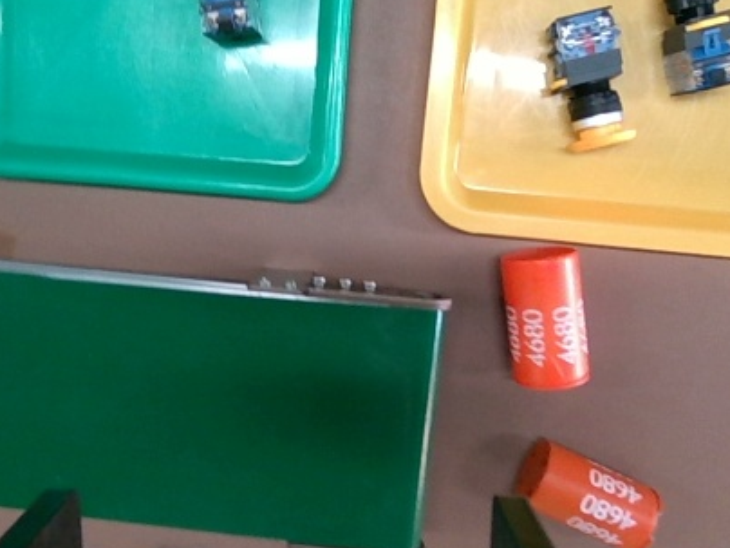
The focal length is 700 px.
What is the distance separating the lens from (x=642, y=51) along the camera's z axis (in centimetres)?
42.9

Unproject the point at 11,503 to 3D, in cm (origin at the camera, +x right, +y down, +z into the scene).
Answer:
(-21.6, 14.1, 42.1)

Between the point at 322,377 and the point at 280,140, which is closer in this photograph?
the point at 322,377

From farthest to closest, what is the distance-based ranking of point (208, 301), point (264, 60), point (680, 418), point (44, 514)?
point (680, 418), point (264, 60), point (208, 301), point (44, 514)

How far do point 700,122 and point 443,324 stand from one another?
0.206m

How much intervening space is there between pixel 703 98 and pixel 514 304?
0.172 metres

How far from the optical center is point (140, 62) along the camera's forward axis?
17.33 inches

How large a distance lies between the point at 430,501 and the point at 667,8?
0.347 m

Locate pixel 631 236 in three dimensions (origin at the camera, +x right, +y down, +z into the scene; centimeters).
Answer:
(16.0, -2.3, 42.6)

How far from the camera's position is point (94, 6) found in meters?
0.435

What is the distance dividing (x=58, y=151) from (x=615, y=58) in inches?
13.77

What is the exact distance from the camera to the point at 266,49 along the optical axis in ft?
1.429

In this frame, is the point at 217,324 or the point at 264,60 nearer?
the point at 217,324

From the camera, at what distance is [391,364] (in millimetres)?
400

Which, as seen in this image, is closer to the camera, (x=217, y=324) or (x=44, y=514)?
(x=44, y=514)

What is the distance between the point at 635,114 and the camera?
1.429 feet

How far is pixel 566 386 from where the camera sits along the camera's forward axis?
42.7 centimetres

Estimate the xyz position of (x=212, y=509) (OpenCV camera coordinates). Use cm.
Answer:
(-9.2, 14.0, 41.7)

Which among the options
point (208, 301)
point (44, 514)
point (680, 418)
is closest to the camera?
point (44, 514)

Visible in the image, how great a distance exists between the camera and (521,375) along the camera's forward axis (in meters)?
0.438

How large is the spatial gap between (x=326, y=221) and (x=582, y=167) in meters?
0.166

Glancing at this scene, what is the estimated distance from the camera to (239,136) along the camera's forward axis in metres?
0.446

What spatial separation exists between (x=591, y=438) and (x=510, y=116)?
22.0 cm
